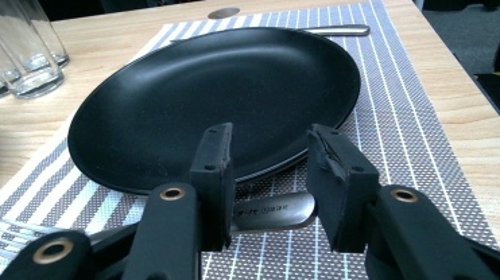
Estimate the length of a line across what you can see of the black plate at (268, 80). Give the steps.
Physical size ~ 19.9 cm
Opposite edges: (72, 124), (357, 92)
Apparent size = sqrt((357 - 72)**2 + (124 - 92)**2) = 287 px
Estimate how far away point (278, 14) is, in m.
0.400
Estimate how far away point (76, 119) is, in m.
0.217
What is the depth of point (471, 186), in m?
0.150
